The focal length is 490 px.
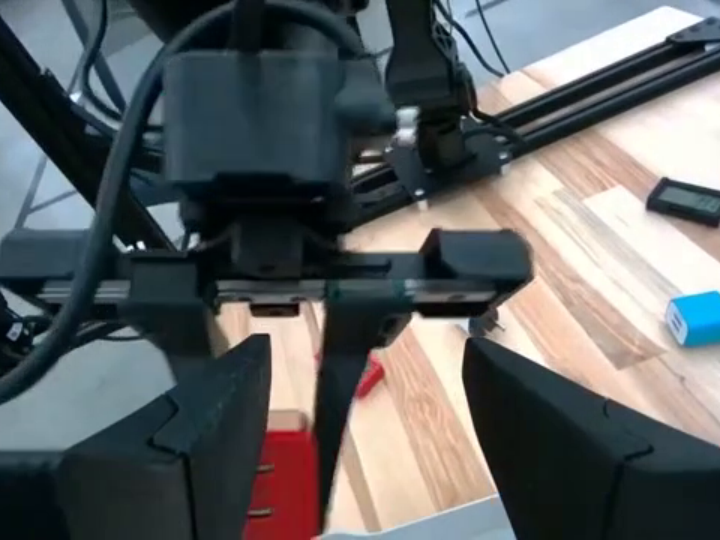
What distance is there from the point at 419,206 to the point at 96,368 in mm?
1856

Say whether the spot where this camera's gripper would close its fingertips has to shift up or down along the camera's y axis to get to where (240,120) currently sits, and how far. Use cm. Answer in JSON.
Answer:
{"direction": "up", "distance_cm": 5.6}

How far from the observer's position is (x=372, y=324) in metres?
0.161

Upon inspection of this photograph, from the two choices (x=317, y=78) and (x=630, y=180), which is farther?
(x=630, y=180)

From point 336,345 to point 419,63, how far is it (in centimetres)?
39.8

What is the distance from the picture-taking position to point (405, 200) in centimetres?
60.4

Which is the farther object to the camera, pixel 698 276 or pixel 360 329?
pixel 698 276

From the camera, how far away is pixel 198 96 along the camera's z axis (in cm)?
11.6

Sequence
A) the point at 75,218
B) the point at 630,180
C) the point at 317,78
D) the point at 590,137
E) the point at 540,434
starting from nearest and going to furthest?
the point at 540,434 < the point at 317,78 < the point at 630,180 < the point at 590,137 < the point at 75,218

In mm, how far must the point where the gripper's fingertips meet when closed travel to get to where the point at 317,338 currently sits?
406

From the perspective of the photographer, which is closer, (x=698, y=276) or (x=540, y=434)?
(x=540, y=434)

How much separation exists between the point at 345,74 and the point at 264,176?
0.033m

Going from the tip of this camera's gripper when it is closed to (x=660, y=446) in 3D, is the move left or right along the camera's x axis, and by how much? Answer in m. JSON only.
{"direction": "right", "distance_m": 0.035}

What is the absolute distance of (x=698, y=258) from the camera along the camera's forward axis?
1.493 feet

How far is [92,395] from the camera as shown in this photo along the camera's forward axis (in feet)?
6.068

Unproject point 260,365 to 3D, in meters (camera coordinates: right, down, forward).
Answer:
(-0.019, 0.018, 0.089)

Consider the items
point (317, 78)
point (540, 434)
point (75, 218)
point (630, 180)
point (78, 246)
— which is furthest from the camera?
point (75, 218)

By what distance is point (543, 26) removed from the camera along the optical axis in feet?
7.973

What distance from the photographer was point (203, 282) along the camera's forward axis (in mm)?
161

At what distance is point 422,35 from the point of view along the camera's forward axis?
46.8cm

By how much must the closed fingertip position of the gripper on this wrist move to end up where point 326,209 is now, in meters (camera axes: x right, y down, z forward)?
(-0.013, -0.039, 0.046)

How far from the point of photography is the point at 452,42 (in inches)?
19.59

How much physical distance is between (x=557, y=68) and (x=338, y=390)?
0.702m

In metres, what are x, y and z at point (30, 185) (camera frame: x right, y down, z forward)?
(-2.315, -0.597, 3.228)

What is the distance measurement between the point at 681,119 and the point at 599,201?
0.161 meters

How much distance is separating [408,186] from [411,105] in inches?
4.45

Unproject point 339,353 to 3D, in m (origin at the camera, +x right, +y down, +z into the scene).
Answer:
(-0.007, 0.028, 0.162)
